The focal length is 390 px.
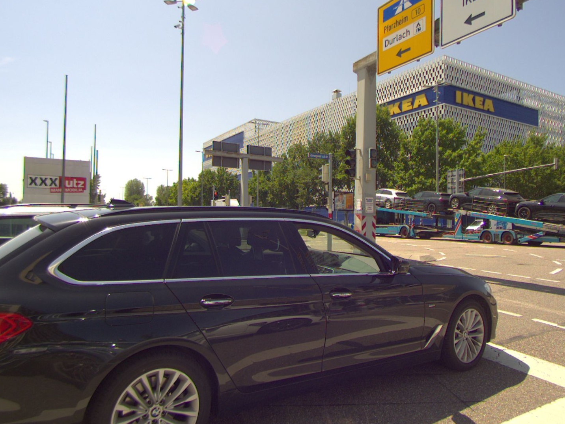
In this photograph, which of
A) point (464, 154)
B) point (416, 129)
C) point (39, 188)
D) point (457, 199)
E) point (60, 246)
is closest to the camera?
point (60, 246)

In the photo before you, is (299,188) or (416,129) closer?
(416,129)

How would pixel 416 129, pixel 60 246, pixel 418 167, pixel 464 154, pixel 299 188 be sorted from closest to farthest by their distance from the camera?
pixel 60 246 → pixel 464 154 → pixel 418 167 → pixel 416 129 → pixel 299 188

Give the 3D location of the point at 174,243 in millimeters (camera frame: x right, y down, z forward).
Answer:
(-665, 183, 2374)

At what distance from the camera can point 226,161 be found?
92.1ft

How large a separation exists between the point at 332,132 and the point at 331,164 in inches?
305

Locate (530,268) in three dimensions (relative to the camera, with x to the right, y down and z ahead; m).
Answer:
(6.76, 1.46, 10.80)

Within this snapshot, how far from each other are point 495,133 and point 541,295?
8055cm

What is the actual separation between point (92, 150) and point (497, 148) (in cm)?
5385

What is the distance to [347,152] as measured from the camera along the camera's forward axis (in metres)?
11.3

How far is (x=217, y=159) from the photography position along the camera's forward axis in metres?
27.7

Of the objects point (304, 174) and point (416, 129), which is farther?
point (304, 174)

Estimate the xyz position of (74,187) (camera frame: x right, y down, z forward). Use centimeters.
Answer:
(-1808, -203, 3316)

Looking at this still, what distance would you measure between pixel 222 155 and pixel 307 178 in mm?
43515

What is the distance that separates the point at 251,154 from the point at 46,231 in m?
26.7

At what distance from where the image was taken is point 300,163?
75.8m

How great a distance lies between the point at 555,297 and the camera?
690cm

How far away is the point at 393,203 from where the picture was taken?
3256 centimetres

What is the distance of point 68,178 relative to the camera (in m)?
33.0

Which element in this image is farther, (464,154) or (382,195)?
(464,154)

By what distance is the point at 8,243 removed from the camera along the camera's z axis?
205cm

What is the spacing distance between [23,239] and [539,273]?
10819 millimetres

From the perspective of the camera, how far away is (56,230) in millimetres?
2233
